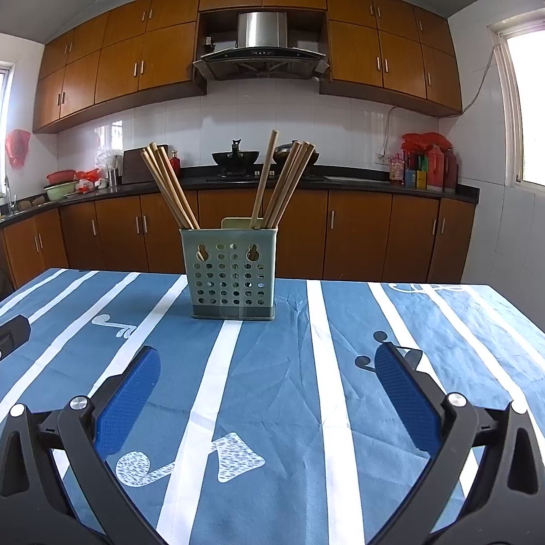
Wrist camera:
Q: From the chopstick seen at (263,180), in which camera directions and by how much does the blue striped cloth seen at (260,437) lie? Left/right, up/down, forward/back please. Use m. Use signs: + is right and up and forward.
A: -0.001, -0.260, -0.082
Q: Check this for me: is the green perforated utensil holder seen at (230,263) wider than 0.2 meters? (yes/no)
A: No
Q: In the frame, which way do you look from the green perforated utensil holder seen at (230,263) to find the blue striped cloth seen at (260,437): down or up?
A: down
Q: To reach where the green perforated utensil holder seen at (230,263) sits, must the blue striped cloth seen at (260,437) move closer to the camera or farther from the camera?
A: farther
